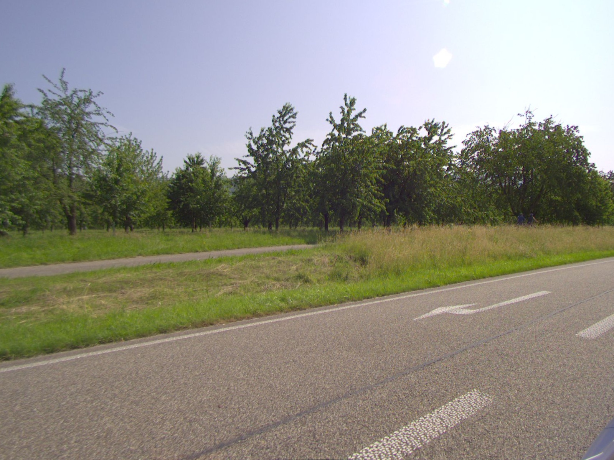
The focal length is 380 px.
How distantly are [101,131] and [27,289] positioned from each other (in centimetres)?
2078

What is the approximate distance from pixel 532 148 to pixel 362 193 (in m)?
19.3

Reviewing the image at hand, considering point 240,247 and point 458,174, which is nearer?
point 240,247

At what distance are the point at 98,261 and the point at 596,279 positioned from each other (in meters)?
15.4

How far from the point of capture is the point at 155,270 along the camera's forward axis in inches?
405

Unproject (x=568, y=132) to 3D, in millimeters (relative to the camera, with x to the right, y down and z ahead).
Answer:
(23931, -8552, 33758)

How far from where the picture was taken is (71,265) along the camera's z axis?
1207 centimetres

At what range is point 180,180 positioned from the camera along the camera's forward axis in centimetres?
3175

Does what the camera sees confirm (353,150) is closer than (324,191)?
Yes

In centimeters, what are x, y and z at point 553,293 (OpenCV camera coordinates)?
(567, 140, 854)

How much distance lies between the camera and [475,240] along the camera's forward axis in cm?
1806

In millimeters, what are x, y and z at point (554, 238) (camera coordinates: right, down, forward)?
(15454, 524, 23125)

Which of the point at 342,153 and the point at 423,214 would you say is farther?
the point at 423,214

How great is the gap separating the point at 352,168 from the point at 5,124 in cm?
1580

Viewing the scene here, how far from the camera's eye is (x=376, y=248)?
1316cm

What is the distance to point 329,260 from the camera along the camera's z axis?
1263cm

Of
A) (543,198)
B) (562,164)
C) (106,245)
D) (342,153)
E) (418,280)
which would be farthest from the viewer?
(543,198)

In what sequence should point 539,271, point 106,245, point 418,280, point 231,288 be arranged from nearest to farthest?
point 231,288 → point 418,280 → point 539,271 → point 106,245

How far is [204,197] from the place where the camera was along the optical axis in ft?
76.7

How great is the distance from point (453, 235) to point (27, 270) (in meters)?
15.9

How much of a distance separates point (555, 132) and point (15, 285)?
133ft

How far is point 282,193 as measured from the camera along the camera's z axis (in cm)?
2882

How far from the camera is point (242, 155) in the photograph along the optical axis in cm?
2897
